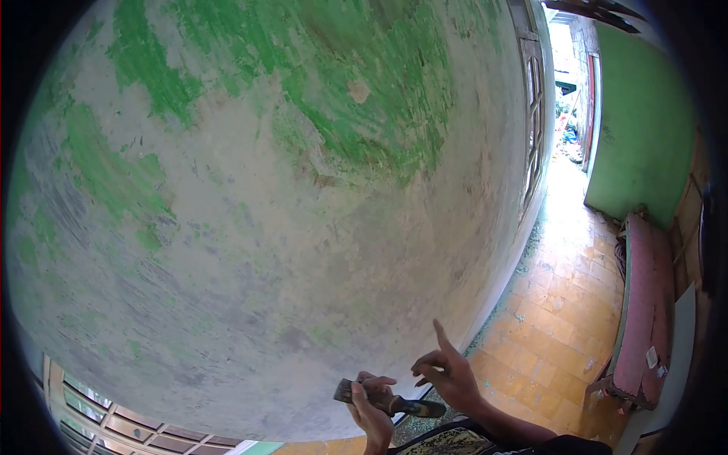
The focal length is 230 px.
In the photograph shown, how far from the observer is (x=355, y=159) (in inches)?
9.22

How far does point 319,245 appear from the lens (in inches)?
9.59

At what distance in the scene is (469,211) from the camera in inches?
19.38

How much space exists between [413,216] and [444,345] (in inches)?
7.94

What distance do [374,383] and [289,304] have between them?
174 millimetres

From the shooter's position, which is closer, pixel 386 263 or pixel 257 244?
pixel 257 244

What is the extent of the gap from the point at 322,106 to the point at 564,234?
2657mm

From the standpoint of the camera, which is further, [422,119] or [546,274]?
[546,274]

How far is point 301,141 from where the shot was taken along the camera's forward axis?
0.612 feet

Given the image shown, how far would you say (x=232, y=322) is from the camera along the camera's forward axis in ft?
0.651

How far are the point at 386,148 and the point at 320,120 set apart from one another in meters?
0.093

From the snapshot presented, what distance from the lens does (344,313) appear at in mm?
318

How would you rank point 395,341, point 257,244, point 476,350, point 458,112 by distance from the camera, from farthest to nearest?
point 476,350, point 395,341, point 458,112, point 257,244

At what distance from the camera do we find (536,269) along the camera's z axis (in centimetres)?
171.7

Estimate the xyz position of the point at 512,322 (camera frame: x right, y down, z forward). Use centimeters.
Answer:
(123.1, 67.9, 152.6)

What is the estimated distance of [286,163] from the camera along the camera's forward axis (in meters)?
0.185

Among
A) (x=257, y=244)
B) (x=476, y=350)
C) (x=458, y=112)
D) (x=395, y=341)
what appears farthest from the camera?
(x=476, y=350)

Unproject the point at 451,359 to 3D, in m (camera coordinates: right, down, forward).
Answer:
(0.136, 0.184, 0.301)

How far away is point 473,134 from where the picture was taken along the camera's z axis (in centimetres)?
38.3

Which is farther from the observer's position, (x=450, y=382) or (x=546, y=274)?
(x=546, y=274)

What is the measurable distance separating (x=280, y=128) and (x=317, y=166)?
5.2 cm

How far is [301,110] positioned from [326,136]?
1.43 inches

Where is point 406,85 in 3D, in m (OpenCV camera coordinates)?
(0.054, -0.186, 0.235)
